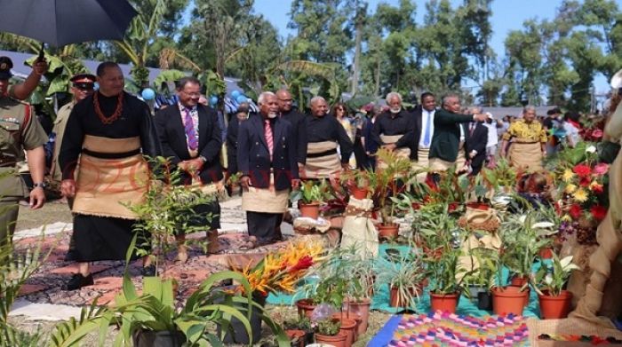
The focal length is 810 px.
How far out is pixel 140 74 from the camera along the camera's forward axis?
20.3 m

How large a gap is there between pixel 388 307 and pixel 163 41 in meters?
41.9

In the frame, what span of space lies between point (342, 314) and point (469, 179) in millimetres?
3282

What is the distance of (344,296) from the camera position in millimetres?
5418

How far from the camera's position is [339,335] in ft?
16.4

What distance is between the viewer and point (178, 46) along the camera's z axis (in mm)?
43281

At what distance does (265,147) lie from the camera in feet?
29.9

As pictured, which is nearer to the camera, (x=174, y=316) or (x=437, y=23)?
(x=174, y=316)

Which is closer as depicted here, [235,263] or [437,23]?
[235,263]

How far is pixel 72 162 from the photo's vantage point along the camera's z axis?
668 centimetres

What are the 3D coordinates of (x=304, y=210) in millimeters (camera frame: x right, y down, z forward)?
(-76, 425, 9273)

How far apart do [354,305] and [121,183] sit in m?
2.41

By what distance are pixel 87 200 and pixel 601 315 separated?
411 centimetres

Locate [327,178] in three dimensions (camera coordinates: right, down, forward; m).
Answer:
(0.21, 0.07, 10.57)

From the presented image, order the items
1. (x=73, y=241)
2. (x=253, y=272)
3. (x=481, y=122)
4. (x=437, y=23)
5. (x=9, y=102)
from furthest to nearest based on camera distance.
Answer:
(x=437, y=23) > (x=481, y=122) > (x=73, y=241) > (x=9, y=102) > (x=253, y=272)

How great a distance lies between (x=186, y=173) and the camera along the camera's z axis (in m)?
8.09

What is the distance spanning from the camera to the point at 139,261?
818 centimetres

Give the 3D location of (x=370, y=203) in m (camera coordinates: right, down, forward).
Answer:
(0.57, 0.29, 7.77)

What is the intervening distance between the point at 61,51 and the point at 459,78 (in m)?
46.5

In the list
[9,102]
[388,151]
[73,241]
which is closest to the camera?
[9,102]

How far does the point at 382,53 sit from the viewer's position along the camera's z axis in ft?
195

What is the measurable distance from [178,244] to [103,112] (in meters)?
1.26

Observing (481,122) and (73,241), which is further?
(481,122)
